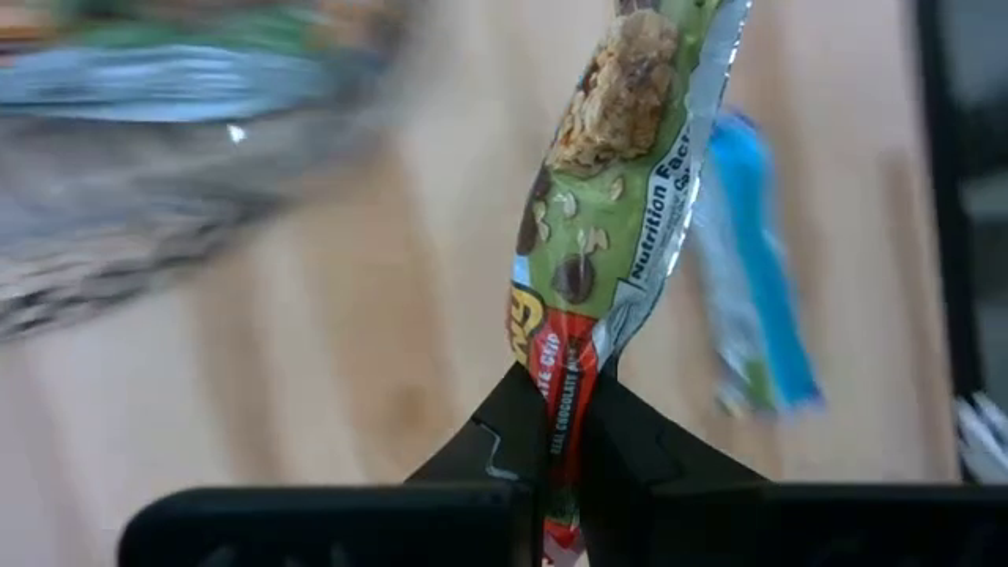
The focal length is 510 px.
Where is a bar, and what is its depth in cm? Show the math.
Location: (615, 207)
Edges: (517, 238), (664, 287)
Apparent size = √((664 - 517)² + (287 - 238)²) = 155 px
Actual size ≈ 2.8 cm
Depth = focal length · actual size / apparent size = 510 · 2.8 / 155 = 9.2 cm
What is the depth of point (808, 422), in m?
0.22
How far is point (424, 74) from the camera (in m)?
0.19
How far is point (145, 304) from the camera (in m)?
0.17
